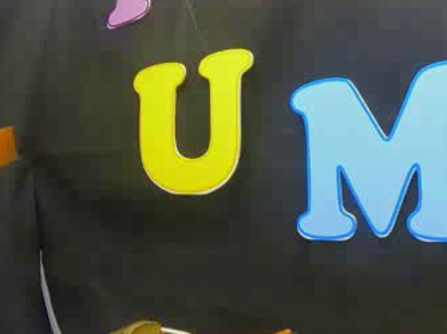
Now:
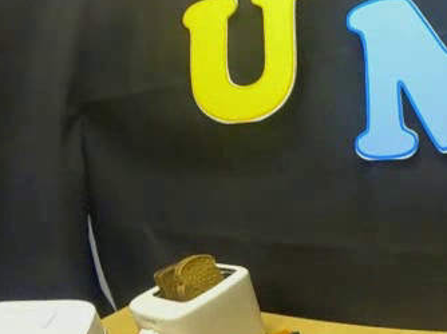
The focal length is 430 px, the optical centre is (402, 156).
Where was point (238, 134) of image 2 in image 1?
[186, 203]
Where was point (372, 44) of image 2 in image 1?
[314, 127]
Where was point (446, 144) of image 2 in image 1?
[382, 229]
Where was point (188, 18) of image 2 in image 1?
[138, 83]
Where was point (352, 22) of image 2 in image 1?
[296, 102]
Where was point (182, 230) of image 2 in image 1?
[132, 291]
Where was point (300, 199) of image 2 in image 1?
[243, 271]
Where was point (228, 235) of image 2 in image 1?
[176, 299]
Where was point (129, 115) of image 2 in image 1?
[81, 173]
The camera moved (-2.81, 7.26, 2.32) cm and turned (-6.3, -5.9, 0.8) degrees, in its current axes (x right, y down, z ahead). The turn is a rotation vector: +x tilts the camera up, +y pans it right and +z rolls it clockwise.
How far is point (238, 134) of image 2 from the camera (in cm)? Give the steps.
Match in image 1: (186, 203)
Lens distortion: too large to triangulate
Estimated depth ~ 79.3 cm
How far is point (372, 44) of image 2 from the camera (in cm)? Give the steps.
Match in image 1: (314, 127)
Lens distortion: too large to triangulate
Estimated depth ~ 68.3 cm
